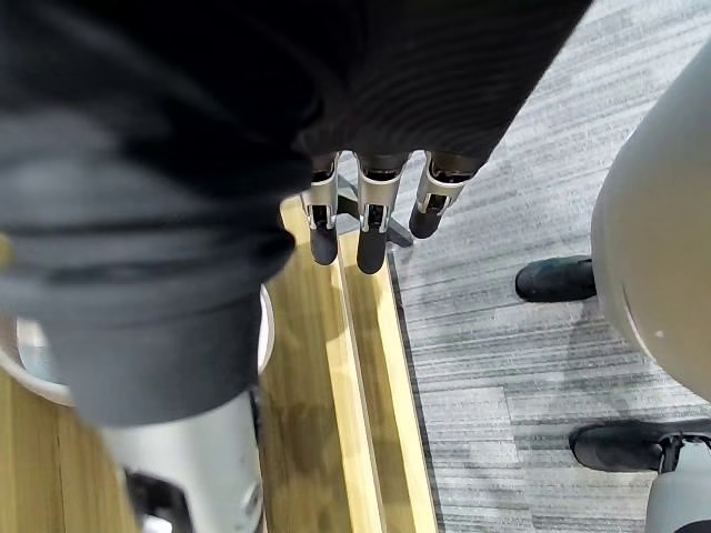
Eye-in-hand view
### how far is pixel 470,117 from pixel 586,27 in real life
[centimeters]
approx 67 centimeters

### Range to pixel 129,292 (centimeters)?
4 centimeters or so.

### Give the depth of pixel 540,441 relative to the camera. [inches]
Roughly 19 inches from the viewpoint.

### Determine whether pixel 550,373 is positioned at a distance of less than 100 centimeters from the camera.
yes

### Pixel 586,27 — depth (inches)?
Roughly 20 inches from the viewpoint.

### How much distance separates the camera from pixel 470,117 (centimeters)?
Somewhere near 6 centimeters.

